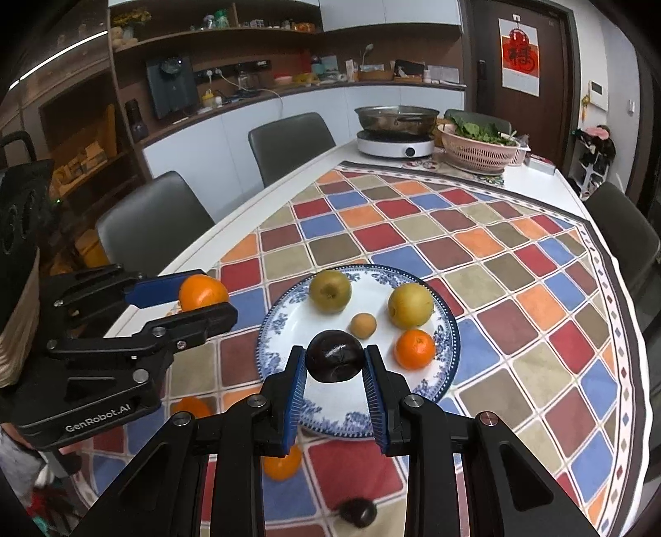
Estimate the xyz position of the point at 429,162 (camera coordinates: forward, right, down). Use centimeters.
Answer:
(65.1, 27.9, -35.8)

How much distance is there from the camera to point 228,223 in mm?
511

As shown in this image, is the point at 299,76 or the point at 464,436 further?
the point at 299,76

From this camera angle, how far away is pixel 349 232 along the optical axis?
1.388 feet

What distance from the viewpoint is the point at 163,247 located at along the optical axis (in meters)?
0.70

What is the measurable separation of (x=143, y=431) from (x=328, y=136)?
3.582 feet

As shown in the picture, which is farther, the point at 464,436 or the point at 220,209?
the point at 220,209

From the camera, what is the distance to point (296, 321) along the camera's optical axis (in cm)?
29.7

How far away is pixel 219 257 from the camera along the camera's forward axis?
42.3 centimetres

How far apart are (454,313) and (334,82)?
198.9cm

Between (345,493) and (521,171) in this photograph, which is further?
(521,171)

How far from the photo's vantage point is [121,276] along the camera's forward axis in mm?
123

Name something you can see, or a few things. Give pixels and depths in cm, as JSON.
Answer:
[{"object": "dark plum", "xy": [335, 356], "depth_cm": 10.9}, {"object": "cloth", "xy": [355, 468], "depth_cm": 17.9}]

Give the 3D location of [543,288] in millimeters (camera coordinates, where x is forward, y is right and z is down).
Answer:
(284, 309, 5)

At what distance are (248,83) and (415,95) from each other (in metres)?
1.12

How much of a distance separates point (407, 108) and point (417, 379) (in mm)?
853

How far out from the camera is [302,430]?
0.688 ft

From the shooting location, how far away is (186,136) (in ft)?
2.50
